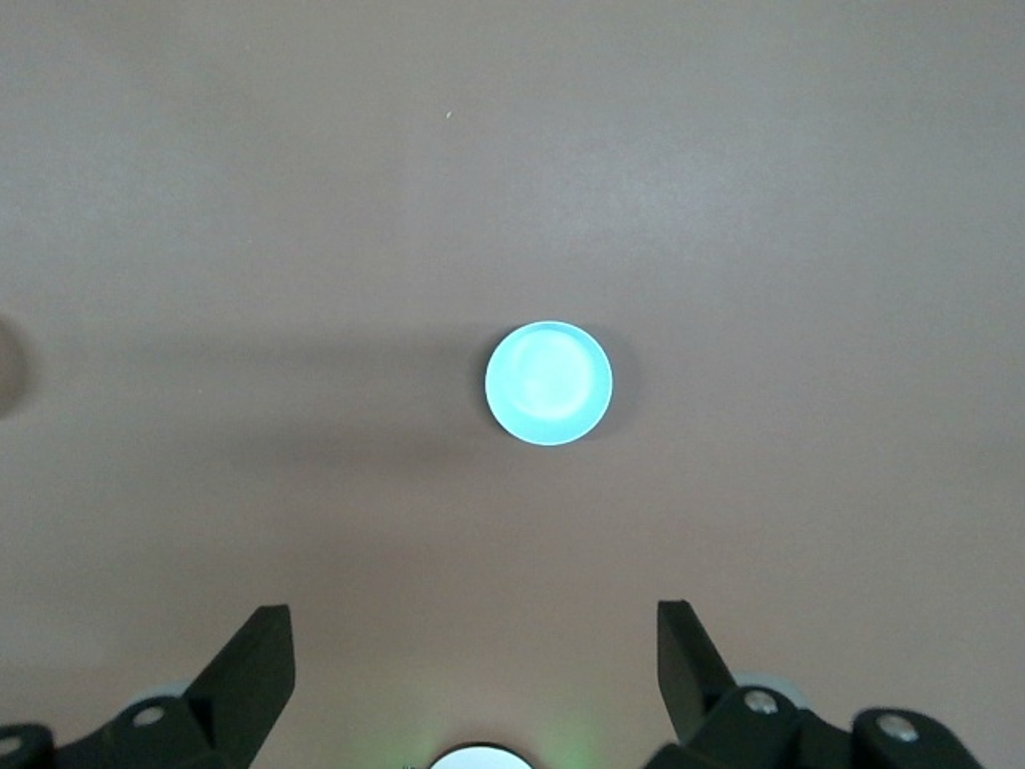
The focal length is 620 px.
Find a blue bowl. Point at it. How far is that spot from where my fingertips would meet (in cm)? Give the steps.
Where the fingertips would meet: pixel (475, 612), depth ≈ 16.4 cm
Blue bowl: pixel (550, 372), depth ≈ 61.5 cm
Forward = object depth − fingertip depth = 61.5 − 16.4 = 45.1 cm
Right of the fingertips ≈ 4.4 cm
Down from the fingertips ≈ -7.4 cm
Distance = √(forward² + right² + down²) = √(45.1² + 4.4² + (-7.4)²) = 45.9 cm
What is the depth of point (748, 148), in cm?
57.9
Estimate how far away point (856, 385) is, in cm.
61.9
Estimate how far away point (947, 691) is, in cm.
68.4
